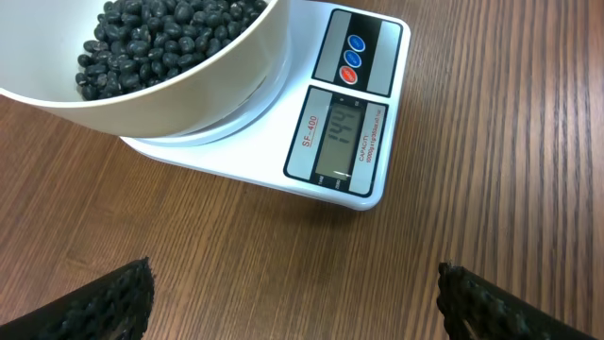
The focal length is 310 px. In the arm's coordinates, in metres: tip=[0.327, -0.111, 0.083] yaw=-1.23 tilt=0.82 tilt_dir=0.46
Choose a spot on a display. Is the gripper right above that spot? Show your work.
Display: at (334, 161)
Spot straight below the gripper: (321, 282)
Offset right in the picture: about 0.010 m
Offset up in the picture: about 0.071 m
Picture right, in the arm's axes = (cos(yaw), sin(yaw)) = (cos(-1.23), sin(-1.23)) = (0.334, -0.942)
Picture up, in the arm's axes = (-sin(yaw), cos(yaw)) = (0.942, 0.334)
Move = offset right * picture right + offset up * picture up = 0.010 * (0.334, -0.942) + 0.071 * (0.942, 0.334) = (0.070, 0.014) m
Goal = tip + move = (0.327, -0.111) + (0.070, 0.014) = (0.397, -0.097) m
Distance to move = sqrt(0.070^2 + 0.014^2) = 0.071 m
Lined up (within 0.02 m)? 0.071 >= 0.02, so no
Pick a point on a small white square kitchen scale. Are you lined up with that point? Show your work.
Small white square kitchen scale: at (300, 143)
Spot straight below the gripper: (321, 282)
Offset right in the picture: about -0.011 m
Offset up in the picture: about 0.083 m
Picture right, in the arm's axes = (cos(yaw), sin(yaw)) = (cos(-1.23), sin(-1.23)) = (0.334, -0.942)
Picture up, in the arm's axes = (-sin(yaw), cos(yaw)) = (0.942, 0.334)
Move = offset right * picture right + offset up * picture up = -0.011 * (0.334, -0.942) + 0.083 * (0.942, 0.334) = (0.075, 0.038) m
Goal = tip + move = (0.327, -0.111) + (0.075, 0.038) = (0.402, -0.073) m
Distance to move = sqrt(0.075^2 + 0.038^2) = 0.084 m
Lined up (within 0.02 m)? 0.084 >= 0.02, so no
